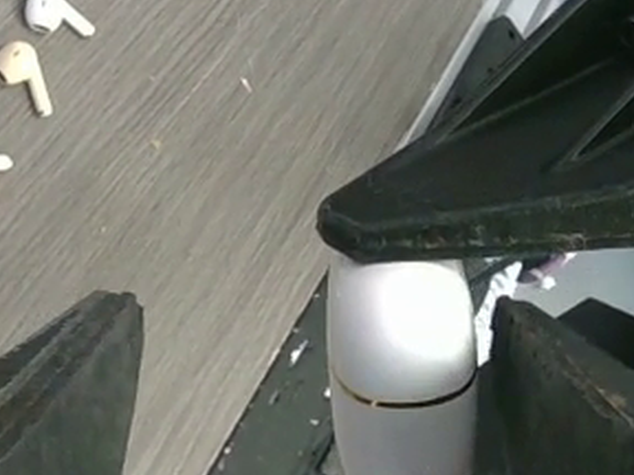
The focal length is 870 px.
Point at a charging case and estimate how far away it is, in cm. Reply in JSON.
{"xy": [401, 379], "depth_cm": 12.1}
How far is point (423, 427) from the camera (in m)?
0.124
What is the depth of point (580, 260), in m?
0.602
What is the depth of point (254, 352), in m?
0.411
